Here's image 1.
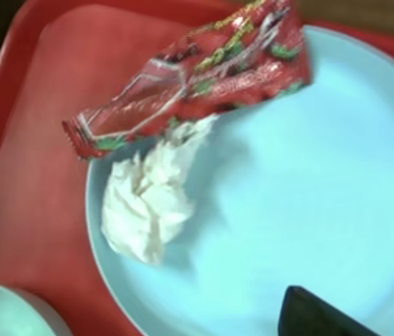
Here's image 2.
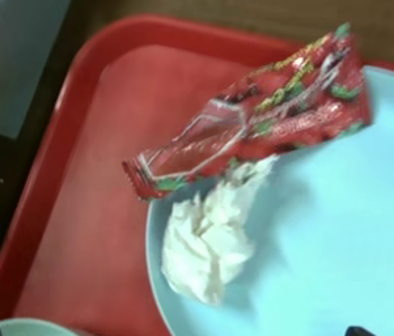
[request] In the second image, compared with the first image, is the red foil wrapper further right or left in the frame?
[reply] Right
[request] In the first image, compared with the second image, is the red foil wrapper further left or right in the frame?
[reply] Left
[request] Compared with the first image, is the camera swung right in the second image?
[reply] No
